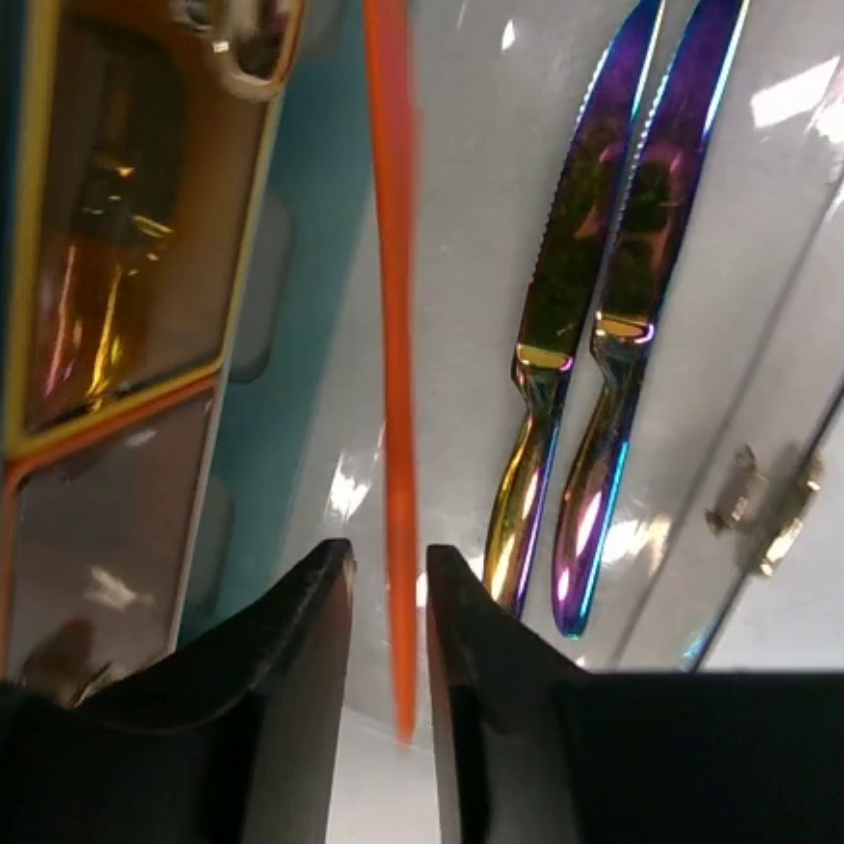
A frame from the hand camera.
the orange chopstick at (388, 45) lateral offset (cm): left: 0.4
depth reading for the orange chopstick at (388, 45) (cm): 22.4
